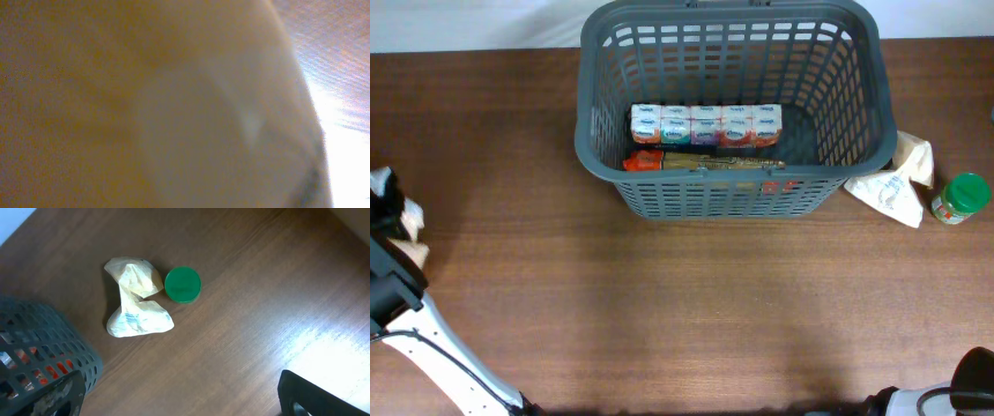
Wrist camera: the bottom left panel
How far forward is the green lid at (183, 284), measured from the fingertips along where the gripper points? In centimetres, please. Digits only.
25.8
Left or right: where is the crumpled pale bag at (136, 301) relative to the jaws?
left
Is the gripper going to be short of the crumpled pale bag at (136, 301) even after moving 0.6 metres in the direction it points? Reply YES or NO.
NO.
